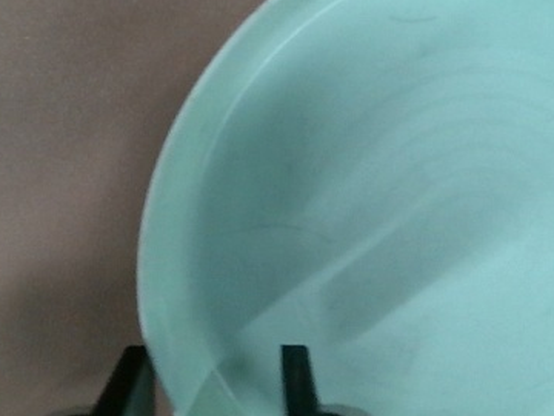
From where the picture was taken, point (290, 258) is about 15.5 cm away.
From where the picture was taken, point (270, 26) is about 13.3 cm away.
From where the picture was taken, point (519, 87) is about 14.8 cm away.
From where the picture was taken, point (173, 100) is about 14.7 cm away.
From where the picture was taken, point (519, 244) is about 16.7 cm away.
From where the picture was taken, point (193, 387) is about 15.3 cm away.
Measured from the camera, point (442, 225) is 16.1 cm away.
